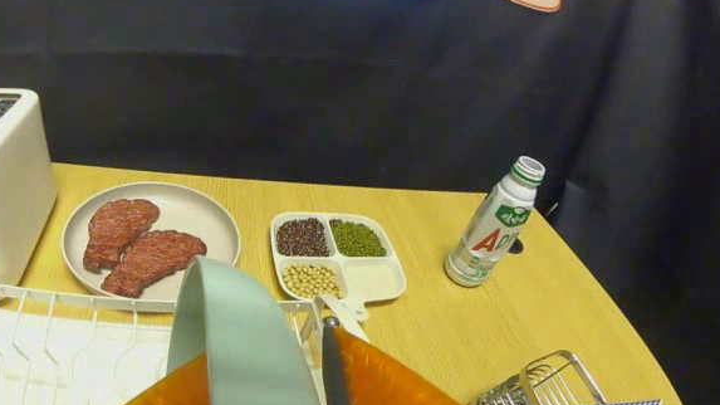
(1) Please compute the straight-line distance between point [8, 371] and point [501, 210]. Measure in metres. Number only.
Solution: 0.521
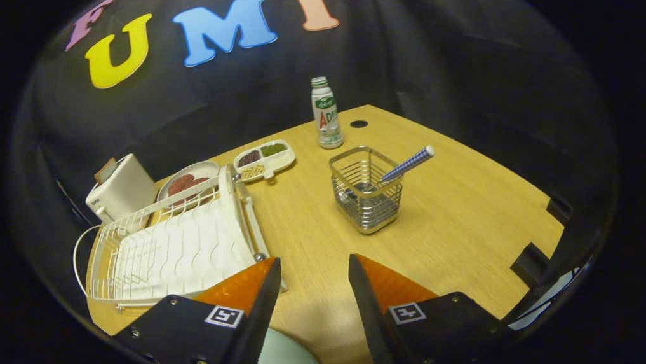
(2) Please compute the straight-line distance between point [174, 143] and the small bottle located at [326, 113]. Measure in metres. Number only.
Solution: 0.564
